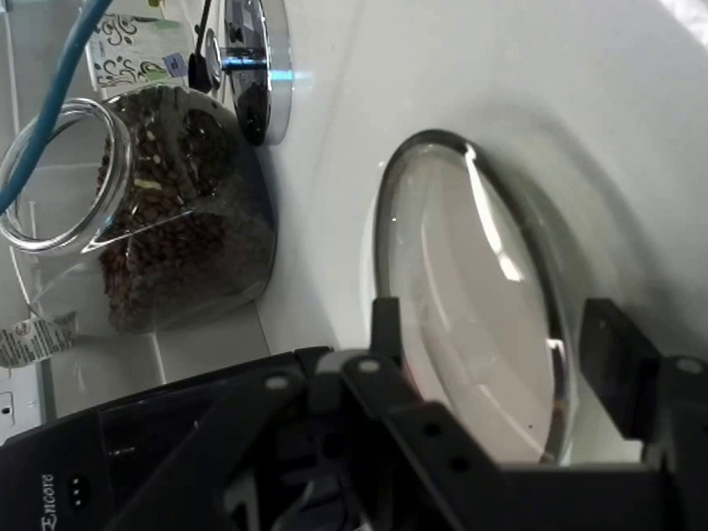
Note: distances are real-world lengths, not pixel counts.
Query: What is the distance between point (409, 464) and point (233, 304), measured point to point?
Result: I'd say 51.8 cm.
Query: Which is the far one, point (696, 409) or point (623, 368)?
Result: Point (623, 368) is deeper.
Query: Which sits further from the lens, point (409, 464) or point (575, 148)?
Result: Point (575, 148), it's more distant.
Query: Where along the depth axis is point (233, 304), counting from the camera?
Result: It's roughly 58.9 cm from the lens.
